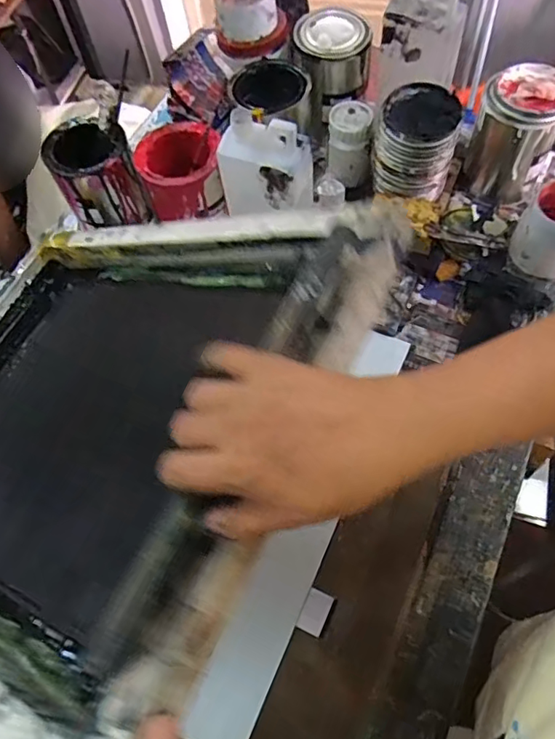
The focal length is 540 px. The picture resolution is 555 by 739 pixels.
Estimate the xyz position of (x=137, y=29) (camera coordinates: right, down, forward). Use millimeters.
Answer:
(-535, -1311, 2149)

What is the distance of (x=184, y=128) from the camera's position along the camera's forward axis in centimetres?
70.5

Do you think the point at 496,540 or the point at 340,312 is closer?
the point at 340,312

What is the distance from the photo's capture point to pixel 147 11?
210.2 centimetres

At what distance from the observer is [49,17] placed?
2133 millimetres

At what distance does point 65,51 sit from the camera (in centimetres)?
219.6

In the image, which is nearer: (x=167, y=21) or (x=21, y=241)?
(x=21, y=241)

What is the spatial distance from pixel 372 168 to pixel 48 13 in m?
1.972

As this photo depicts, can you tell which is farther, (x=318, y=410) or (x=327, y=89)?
(x=327, y=89)

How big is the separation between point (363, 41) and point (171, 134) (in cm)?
29.3

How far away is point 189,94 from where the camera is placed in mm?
728

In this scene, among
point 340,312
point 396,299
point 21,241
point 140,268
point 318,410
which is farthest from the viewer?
point 21,241

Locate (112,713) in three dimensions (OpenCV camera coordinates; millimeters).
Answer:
(-90, 188, 293)

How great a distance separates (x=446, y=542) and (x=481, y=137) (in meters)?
0.546

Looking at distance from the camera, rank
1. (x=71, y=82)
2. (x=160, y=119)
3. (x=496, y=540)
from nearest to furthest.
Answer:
(x=496, y=540) → (x=160, y=119) → (x=71, y=82)

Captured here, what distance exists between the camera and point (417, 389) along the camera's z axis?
0.299 m

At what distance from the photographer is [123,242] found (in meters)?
0.644

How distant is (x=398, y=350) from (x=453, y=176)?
316mm

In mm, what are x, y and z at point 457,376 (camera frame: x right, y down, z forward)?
(102, 4, 303)

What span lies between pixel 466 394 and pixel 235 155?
1.391 ft

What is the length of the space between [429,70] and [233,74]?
265 millimetres

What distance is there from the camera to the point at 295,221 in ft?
1.604

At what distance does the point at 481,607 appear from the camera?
0.559 meters
